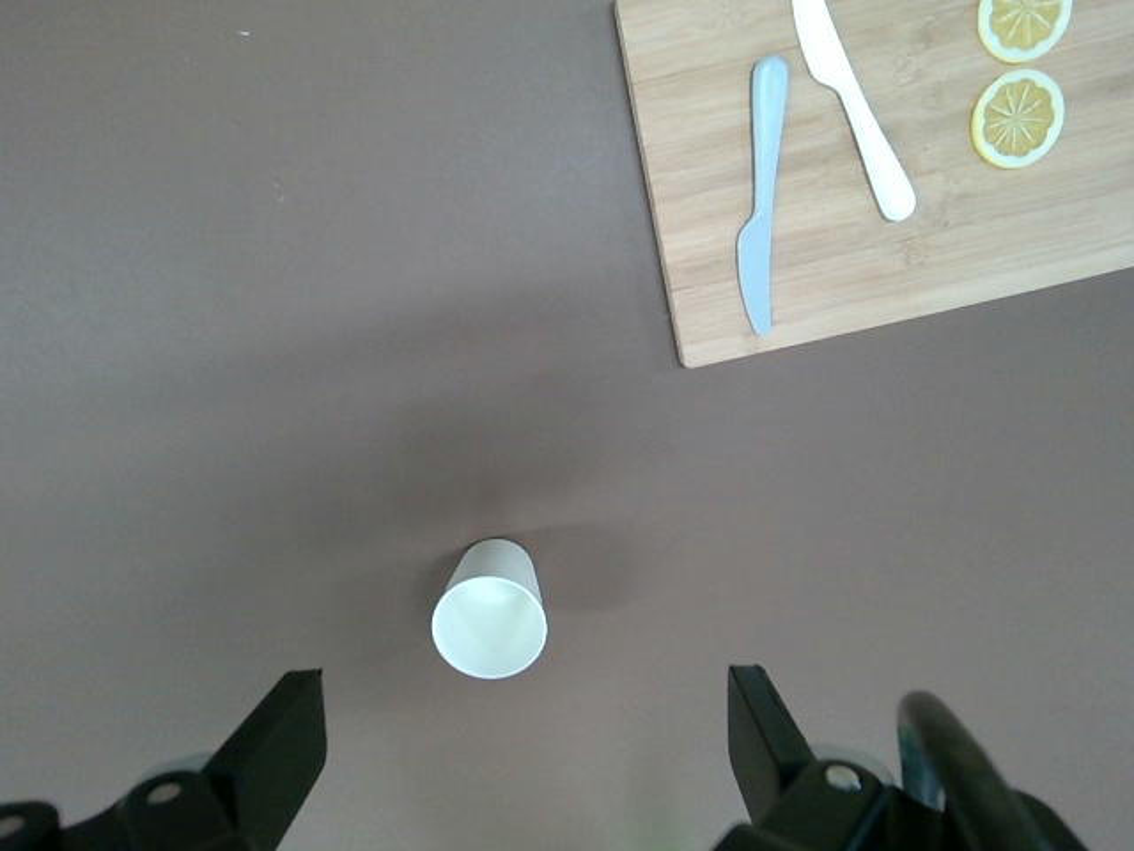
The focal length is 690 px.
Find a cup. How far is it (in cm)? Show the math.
Position in the image: (489, 621)
Opposite edges: (489, 539), (489, 678)
Span in pixels = 678 - 539 = 139 px
Real span: about 9.7 cm
Distance from the camera = focal length * real span / span in pixels = 690 * 9.7 / 139 = 48.2 cm
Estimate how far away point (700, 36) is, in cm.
42.5
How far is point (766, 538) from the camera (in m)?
0.532
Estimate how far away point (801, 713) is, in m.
0.579
